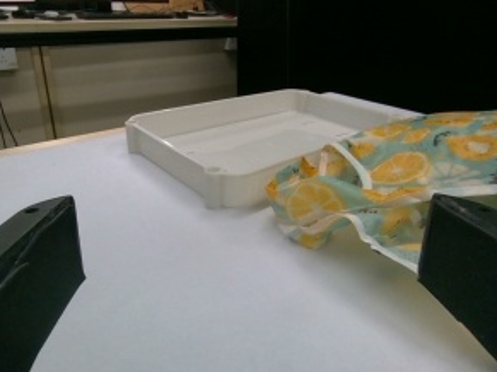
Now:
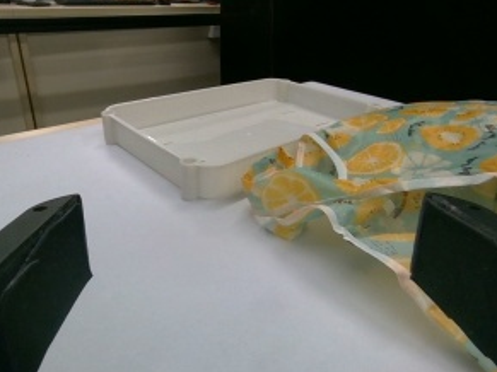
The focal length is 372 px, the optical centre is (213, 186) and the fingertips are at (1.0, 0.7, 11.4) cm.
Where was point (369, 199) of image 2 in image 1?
[396, 208]
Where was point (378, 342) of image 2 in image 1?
[408, 352]
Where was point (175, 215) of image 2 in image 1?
[198, 224]
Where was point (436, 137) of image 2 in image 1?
[463, 147]
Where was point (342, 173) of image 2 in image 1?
[366, 182]
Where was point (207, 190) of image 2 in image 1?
[231, 198]
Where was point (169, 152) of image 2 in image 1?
[193, 161]
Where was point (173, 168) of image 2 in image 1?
[197, 176]
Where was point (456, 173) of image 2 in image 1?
[486, 182]
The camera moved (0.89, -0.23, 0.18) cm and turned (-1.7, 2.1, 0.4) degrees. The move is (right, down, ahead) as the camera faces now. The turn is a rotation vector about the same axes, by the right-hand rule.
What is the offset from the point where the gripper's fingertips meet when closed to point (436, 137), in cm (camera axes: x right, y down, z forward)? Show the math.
Match in image 1: (463, 147)
Lens distortion: small
With the camera's turn undone = (463, 147) rotated by (1.7, -2.1, -0.4) degrees = (444, 135)
Shift in x = 444 − 436 = 8 px, too small to triangulate
Depth ≈ 30.0 cm
Right of the camera = (x − centre x) × depth ÷ focal length = (436 − 213) × 30.0 ÷ 372 = 18.0 cm
Down from the camera = (y − centre y) × depth ÷ focal length = (137 − 186) × 30.0 ÷ 372 = -4.0 cm
Offset = (right, down, depth) − fingertips = (18.0, -4.0, 30.0) − (1.0, 0.7, 11.4) = (17.0, -4.7, 18.6) cm
Is that point where the fingertips would close? no
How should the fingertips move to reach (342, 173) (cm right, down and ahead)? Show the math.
Match in image 1: (366, 182)
Lens distortion: small
With the camera's turn undone = (366, 182) rotated by (1.7, -2.1, -0.4) degrees = (350, 170)
Shift in x = 350 − 342 = 8 px, too small to triangulate
Depth ≈ 31.3 cm
Right of the camera = (x − centre x) × depth ÷ focal length = (342 − 213) × 31.3 ÷ 372 = 10.9 cm
Down from the camera = (y − centre y) × depth ÷ focal length = (173 − 186) × 31.3 ÷ 372 = -1.1 cm
Offset = (right, down, depth) − fingertips = (10.9, -1.1, 31.3) − (1.0, 0.7, 11.4) = (9.9, -1.8, 19.9) cm
Is that point where the fingertips would close? no
